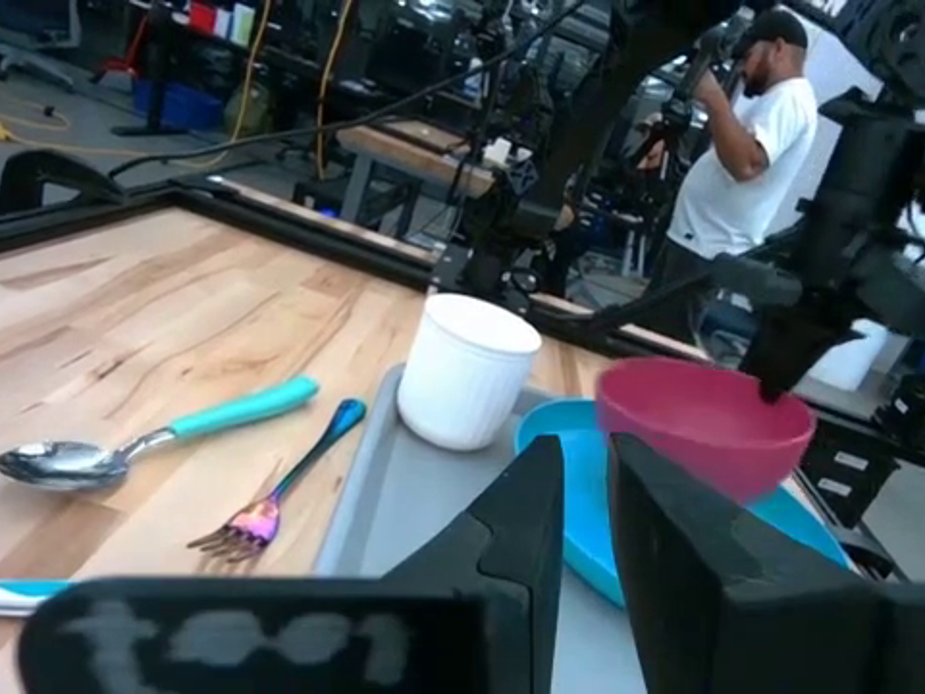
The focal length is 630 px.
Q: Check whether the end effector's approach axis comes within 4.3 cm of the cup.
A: No.
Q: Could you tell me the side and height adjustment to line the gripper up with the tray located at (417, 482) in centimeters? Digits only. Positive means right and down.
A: (-8.7, 16.1)
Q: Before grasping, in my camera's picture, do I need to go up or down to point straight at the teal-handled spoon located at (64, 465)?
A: down
